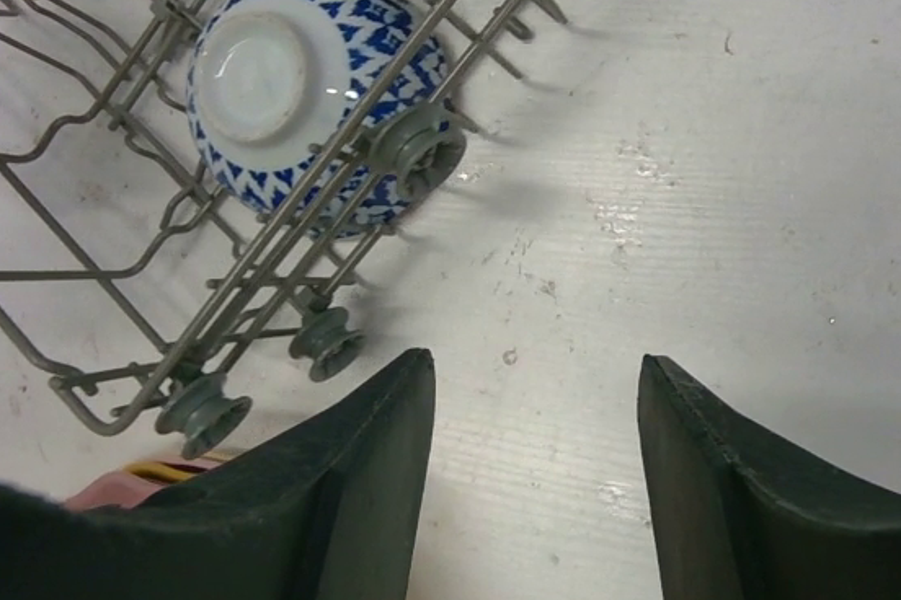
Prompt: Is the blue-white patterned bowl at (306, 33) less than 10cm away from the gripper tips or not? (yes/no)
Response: no

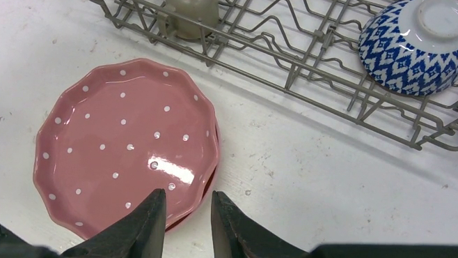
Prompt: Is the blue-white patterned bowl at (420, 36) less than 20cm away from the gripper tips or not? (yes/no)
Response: no

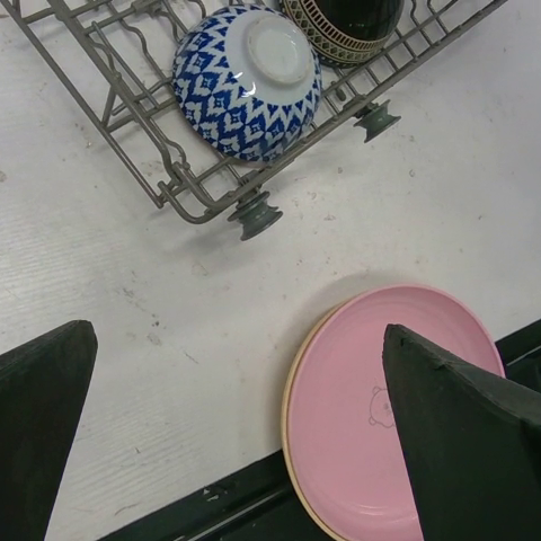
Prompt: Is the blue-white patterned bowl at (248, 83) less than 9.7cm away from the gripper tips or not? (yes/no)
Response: no

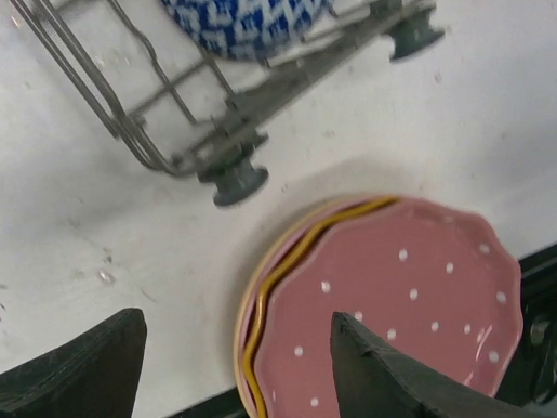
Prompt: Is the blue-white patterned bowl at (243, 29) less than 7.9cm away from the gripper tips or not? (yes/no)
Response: no

